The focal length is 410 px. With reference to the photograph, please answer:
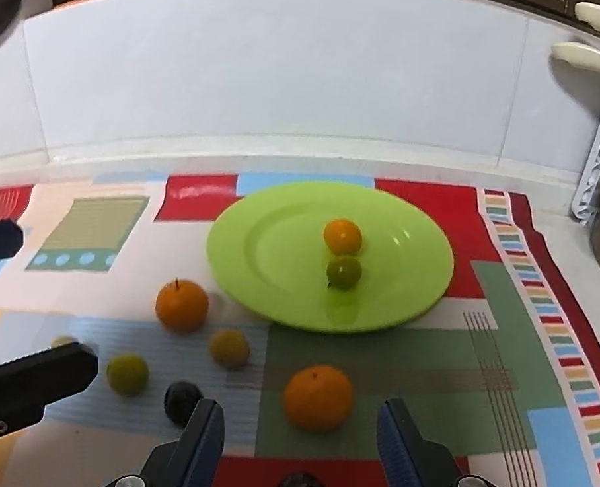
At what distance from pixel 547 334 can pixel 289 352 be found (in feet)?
0.726

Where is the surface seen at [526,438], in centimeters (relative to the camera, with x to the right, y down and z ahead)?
(15.3, 12.5, 21.8)

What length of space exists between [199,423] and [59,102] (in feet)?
1.605

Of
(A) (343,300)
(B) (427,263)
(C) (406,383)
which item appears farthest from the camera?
(B) (427,263)

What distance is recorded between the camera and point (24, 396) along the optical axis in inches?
3.47

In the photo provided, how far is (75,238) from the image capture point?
15.51 inches

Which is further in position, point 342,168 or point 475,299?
point 342,168

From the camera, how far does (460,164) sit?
0.456 meters

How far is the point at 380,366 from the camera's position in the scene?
0.271 meters

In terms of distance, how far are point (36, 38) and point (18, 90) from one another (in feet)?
0.256

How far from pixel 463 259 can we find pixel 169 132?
0.357 meters

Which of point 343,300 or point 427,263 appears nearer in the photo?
point 343,300

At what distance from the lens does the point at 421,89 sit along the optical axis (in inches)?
16.46

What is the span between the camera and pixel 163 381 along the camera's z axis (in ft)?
0.833

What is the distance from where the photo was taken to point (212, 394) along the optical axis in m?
0.247

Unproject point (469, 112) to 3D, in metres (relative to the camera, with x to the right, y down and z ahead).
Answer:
(0.194, -0.157, 0.427)

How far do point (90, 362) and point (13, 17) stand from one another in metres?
0.495

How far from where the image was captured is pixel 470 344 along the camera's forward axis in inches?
11.30

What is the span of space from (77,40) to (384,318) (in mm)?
449

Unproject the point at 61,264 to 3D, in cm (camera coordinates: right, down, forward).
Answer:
(-23.8, 1.4, 35.7)

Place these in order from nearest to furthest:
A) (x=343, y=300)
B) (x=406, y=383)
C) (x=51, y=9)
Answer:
(x=406, y=383)
(x=343, y=300)
(x=51, y=9)

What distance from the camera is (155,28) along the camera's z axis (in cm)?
38.5
